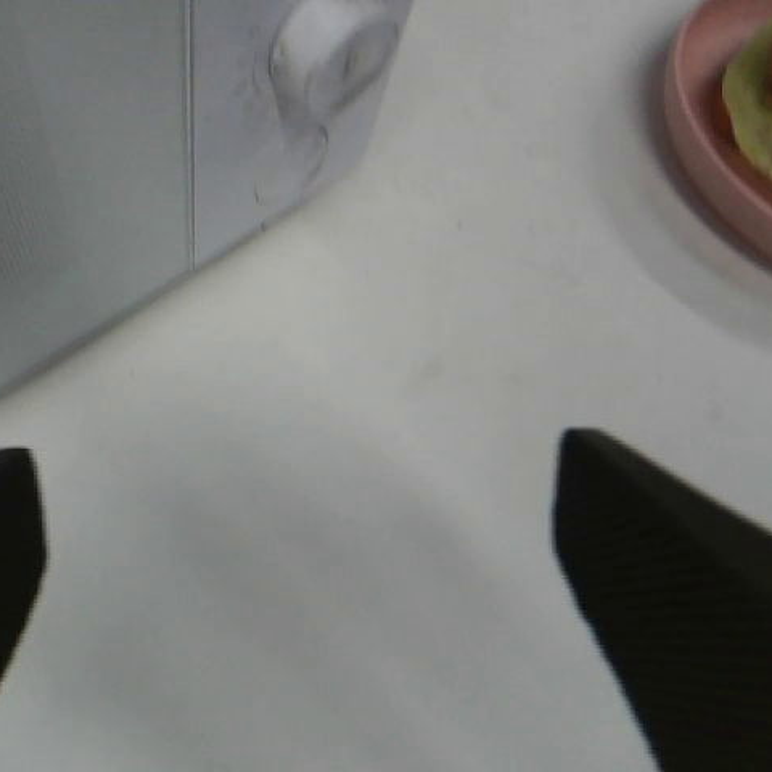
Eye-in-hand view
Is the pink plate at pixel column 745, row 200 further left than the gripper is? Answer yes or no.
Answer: no
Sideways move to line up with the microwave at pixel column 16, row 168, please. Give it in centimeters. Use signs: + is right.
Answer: -6.7
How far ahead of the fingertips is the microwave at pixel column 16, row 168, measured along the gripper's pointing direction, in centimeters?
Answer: 9.5
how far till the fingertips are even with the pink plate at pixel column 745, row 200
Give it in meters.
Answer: 0.218
